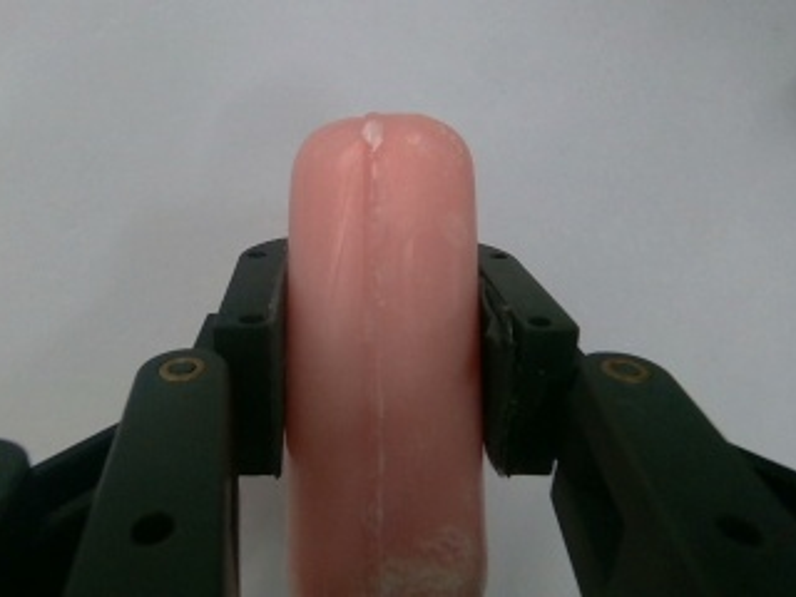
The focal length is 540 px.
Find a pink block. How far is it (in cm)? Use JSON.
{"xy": [384, 376], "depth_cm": 7.4}
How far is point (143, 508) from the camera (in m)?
0.05
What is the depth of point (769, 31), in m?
0.17
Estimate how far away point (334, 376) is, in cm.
7.6
